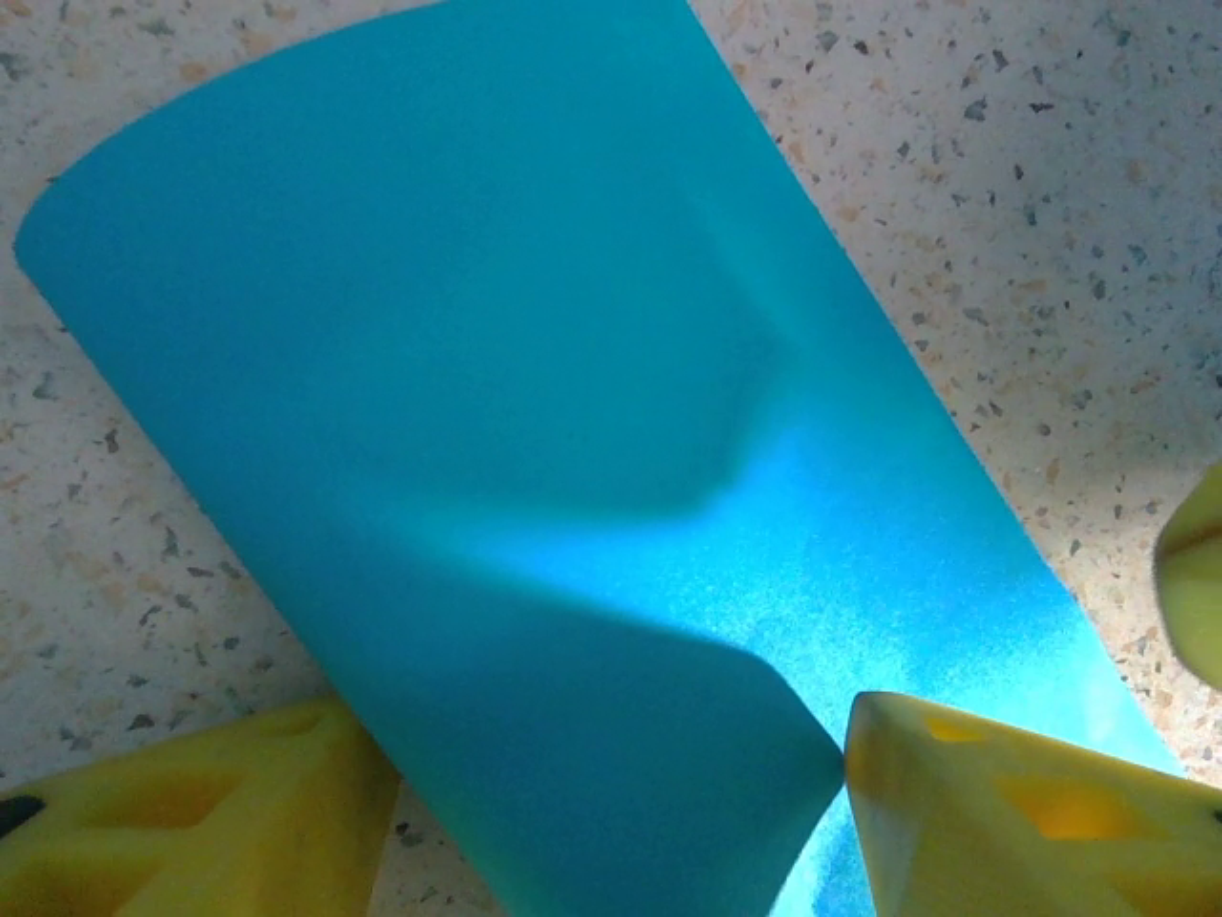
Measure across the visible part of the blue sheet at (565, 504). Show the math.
Physical span ≈ 8.8 cm
Edge pixels: (324, 662), (874, 303)
Span in the image = √((874 - 324)² + (662 - 303)²) = 657 px
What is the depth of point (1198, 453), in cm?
12.2
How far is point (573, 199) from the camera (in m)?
0.096
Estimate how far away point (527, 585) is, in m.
0.086
